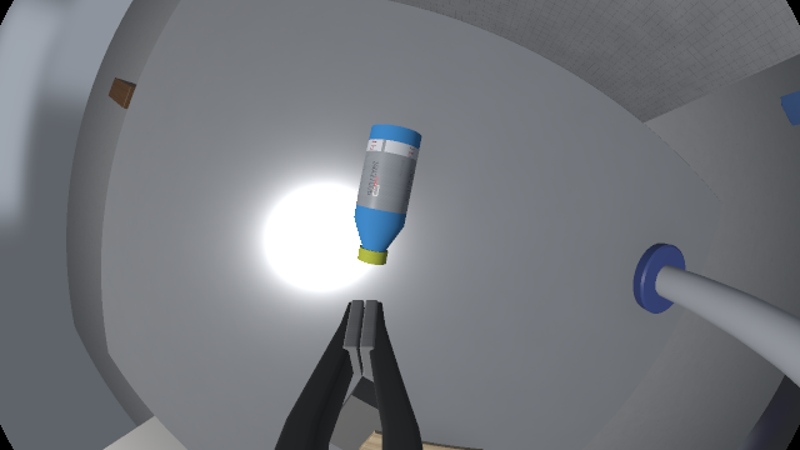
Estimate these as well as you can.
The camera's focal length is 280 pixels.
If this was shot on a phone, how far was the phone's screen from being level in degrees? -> 11 deg
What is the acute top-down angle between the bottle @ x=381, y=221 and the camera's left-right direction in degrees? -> 79 deg
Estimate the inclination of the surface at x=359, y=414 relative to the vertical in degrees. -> 90 deg
